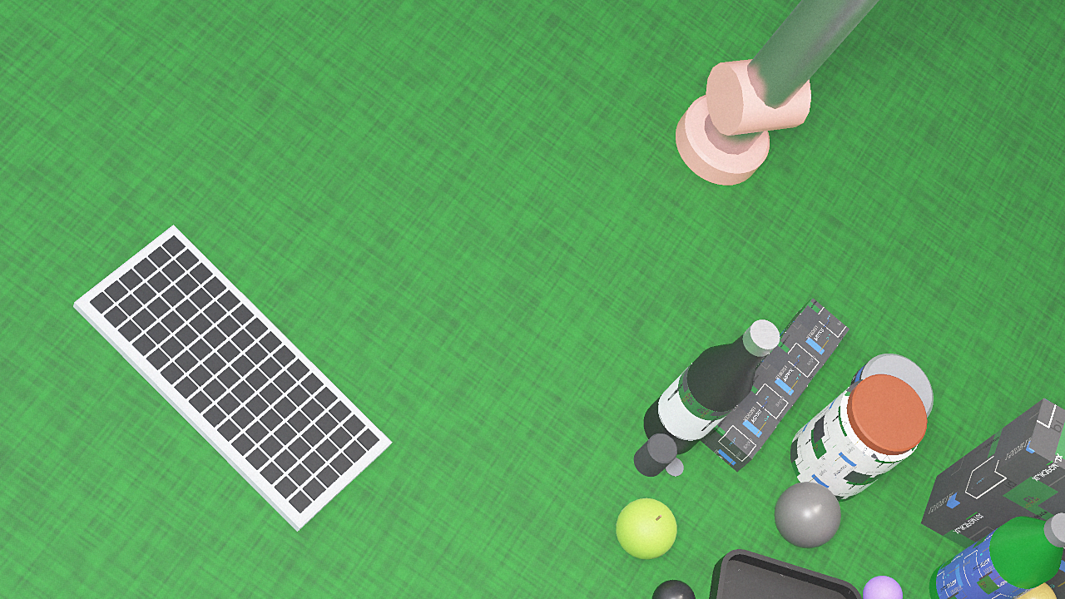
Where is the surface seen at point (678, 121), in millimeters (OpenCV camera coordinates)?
(161, -197, 2299)

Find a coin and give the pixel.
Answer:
[675, 467]

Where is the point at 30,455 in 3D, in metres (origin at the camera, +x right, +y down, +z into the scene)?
(-0.456, 0.142, 1.895)

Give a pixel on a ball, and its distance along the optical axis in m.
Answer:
[807,515], 2.063 m

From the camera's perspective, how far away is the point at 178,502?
1922mm

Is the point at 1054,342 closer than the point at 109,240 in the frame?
No

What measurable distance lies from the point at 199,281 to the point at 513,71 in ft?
1.48

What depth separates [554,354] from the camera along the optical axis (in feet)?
6.95

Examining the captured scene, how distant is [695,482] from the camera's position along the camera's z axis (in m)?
2.11

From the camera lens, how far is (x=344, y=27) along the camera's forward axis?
7.244ft

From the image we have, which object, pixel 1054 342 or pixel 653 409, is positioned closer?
pixel 653 409

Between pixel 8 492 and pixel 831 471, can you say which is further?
pixel 831 471

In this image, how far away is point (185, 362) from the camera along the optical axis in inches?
77.36

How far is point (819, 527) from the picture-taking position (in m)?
2.06

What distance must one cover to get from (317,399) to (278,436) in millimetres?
57

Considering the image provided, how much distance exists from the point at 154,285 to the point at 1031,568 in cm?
88.4

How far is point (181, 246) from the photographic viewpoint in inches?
79.37

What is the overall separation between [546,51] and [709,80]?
190 millimetres

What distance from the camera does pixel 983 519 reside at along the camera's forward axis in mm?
2122
